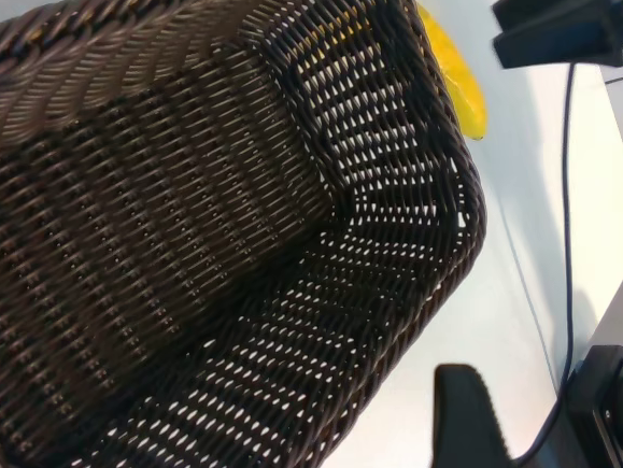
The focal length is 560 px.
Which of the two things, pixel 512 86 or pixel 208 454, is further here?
pixel 512 86

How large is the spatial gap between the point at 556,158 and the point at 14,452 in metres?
0.546

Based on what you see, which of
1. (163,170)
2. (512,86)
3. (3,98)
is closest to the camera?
(3,98)

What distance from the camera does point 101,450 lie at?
0.738 ft

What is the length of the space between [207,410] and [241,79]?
0.155m

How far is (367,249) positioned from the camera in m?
0.289

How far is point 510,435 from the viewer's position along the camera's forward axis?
482 millimetres

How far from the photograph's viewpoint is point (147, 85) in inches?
9.51

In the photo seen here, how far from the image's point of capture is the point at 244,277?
27.3cm

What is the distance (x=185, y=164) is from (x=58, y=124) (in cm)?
5.6

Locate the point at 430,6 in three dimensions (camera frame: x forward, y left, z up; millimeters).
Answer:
(413, -89, 170)

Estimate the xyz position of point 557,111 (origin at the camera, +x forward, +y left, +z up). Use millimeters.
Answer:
(590, -263, 131)

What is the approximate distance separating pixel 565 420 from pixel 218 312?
1.457 feet

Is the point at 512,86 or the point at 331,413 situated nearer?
the point at 331,413

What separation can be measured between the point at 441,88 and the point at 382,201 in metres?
0.066

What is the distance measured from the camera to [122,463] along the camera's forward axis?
0.219 meters

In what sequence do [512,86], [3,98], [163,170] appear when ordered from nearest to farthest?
1. [3,98]
2. [163,170]
3. [512,86]

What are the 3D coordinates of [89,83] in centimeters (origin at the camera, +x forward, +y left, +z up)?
(20.9, 8.2, 5.6)

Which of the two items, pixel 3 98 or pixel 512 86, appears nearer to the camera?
pixel 3 98

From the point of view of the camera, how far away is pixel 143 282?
24.1cm

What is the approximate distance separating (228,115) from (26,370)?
13.9 cm

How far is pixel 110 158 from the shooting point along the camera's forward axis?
0.231 m

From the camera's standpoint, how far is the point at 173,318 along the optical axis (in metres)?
0.250
